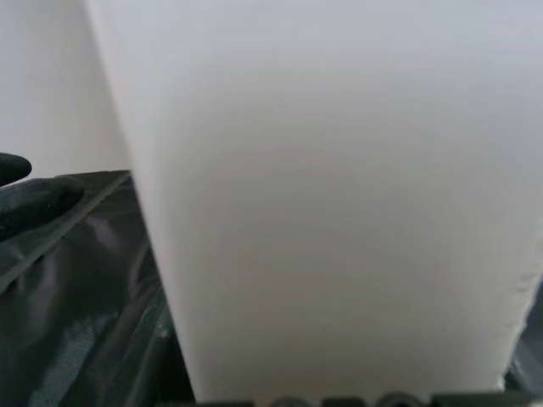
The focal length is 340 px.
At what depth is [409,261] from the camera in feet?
0.216

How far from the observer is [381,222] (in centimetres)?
6.2

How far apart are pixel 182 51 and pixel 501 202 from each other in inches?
2.38

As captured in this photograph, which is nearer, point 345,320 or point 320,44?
point 320,44

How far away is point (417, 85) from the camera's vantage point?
2.04 inches

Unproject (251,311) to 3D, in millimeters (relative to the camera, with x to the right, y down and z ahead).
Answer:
(-4, 23, 69)

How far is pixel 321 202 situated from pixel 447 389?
5.7cm

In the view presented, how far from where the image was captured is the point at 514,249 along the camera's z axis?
6.6 cm

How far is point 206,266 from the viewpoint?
6.5 cm

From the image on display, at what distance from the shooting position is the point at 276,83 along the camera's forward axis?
0.053 meters

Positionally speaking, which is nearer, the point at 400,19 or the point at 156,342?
the point at 400,19

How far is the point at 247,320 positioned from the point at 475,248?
0.047 metres

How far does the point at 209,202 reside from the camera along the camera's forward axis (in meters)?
0.060

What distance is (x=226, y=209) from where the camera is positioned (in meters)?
0.061

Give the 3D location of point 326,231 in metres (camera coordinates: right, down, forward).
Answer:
(0.010, 0.006, 0.063)

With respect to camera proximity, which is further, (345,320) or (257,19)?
(345,320)

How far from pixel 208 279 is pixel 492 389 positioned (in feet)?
0.224

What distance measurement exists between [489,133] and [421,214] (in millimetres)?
17

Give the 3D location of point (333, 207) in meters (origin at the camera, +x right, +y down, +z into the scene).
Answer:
(0.011, 0.002, 0.061)

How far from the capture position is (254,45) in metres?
0.051

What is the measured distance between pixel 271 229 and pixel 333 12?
3.6 cm
